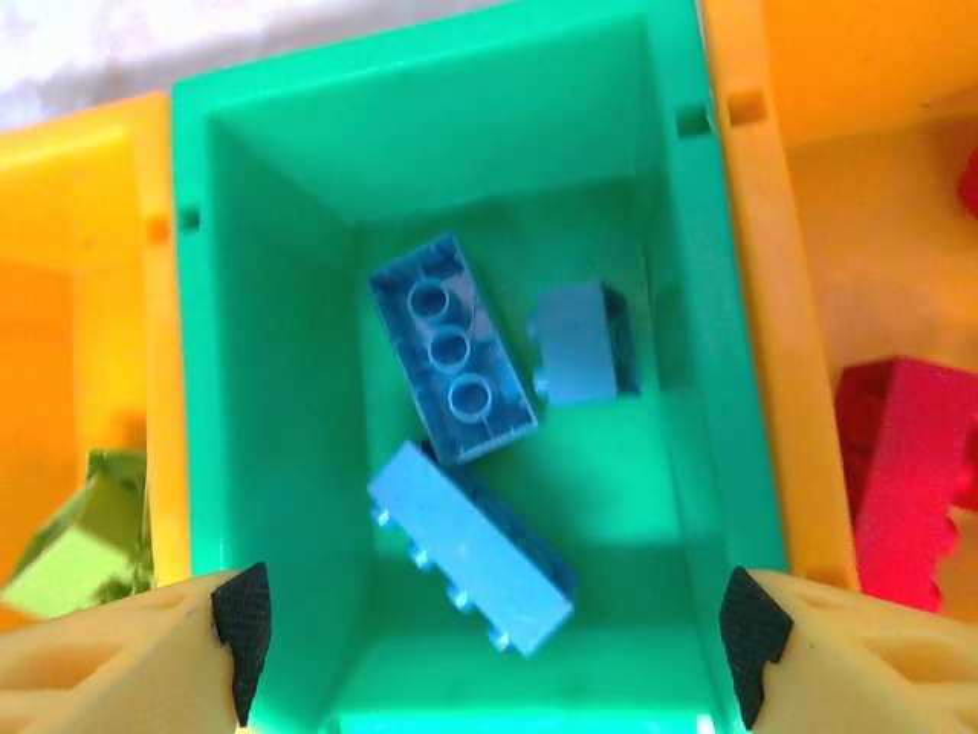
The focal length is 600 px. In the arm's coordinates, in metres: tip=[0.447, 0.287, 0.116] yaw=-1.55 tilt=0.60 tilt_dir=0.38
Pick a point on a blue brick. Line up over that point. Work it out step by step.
Blue brick: pixel (505, 572)
Going straight down, the gripper lands at: (565, 519)
Error right in the image ≈ -0.012 m
Error up in the image ≈ -0.011 m
Image right, in the arm's axes = (cos(yaw), sin(yaw)) = (cos(-1.55), sin(-1.55)) = (0.021, -1.000)
Image up, in the arm's axes = (-sin(yaw), cos(yaw)) = (1.000, 0.021)
Move = error right × image right + error up × image up = -0.012 × (0.021, -1.000) + (-0.011) × (1.000, 0.021) = (-0.011, 0.012) m
New position = tip + move = (0.447, 0.287) + (-0.011, 0.012) = (0.436, 0.299) m
Distance to move = √((-0.011)² + 0.012²) = 0.016 m
Lined up before moving (within 0.02 m)? 0.016 < 0.02, so yes
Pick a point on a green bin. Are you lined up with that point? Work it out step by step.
Green bin: pixel (541, 130)
Going straight down, the gripper lands at: (565, 519)
Error right in the image ≈ 0.000 m
Error up in the image ≈ 0.108 m
Image right, in the arm's axes = (cos(yaw), sin(yaw)) = (cos(-1.55), sin(-1.55)) = (0.021, -1.000)
Image up, in the arm's axes = (-sin(yaw), cos(yaw)) = (1.000, 0.021)
Move = error right × image right + error up × image up = 0.000 × (0.021, -1.000) + 0.108 × (1.000, 0.021) = (0.108, 0.002) m
New position = tip + move = (0.447, 0.287) + (0.108, 0.002) = (0.555, 0.289) m
Distance to move = √(0.108² + 0.002²) = 0.108 m
Lined up (within 0.02 m)? 0.108 ≥ 0.02, so no
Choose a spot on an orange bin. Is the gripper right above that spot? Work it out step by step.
Orange bin: pixel (89, 320)
Going straight down, the gripper lands at: (565, 519)
Error right in the image ≈ -0.183 m
Error up in the image ≈ 0.072 m
Image right, in the arm's axes = (cos(yaw), sin(yaw)) = (cos(-1.55), sin(-1.55)) = (0.021, -1.000)
Image up, in the arm's axes = (-sin(yaw), cos(yaw)) = (1.000, 0.021)
Move = error right × image right + error up × image up = -0.183 × (0.021, -1.000) + 0.072 × (1.000, 0.021) = (0.068, 0.185) m
New position = tip + move = (0.447, 0.287) + (0.068, 0.185) = (0.515, 0.472) m
Distance to move = √(0.068² + 0.185²) = 0.197 m
Lined up (within 0.02 m)? 0.197 ≥ 0.02, so no
